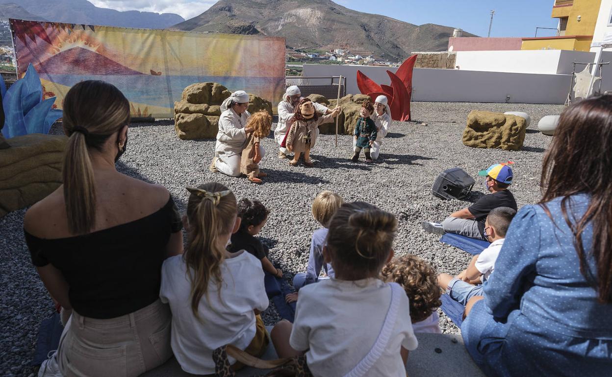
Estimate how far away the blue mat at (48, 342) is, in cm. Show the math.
Endpoints: (55, 312), (39, 366)
Physical size ≈ 34.8 cm
Apparent size = √((55 − 39)² + (366 − 312)²) = 56 px
Focal length ≈ 380 px
Distance from the camera = focal length × physical size / apparent size = 380 × 34.8 / 56 = 236.1 cm
